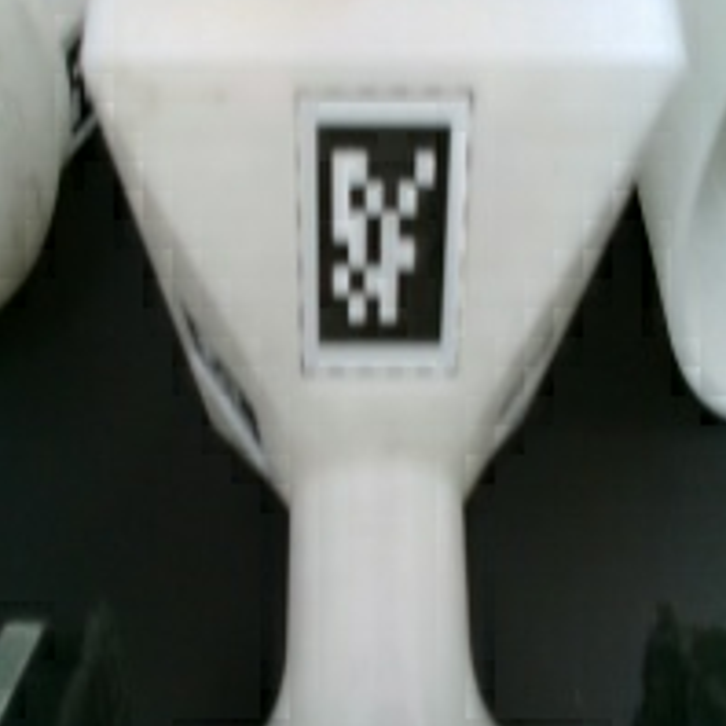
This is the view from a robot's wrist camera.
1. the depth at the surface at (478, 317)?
around 0.091 meters
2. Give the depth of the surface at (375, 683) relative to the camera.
around 0.088 meters
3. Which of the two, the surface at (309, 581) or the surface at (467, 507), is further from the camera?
the surface at (467, 507)
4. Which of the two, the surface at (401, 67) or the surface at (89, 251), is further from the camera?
the surface at (89, 251)
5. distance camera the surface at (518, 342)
around 0.093 meters
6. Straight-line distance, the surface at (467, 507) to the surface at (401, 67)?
around 0.086 meters
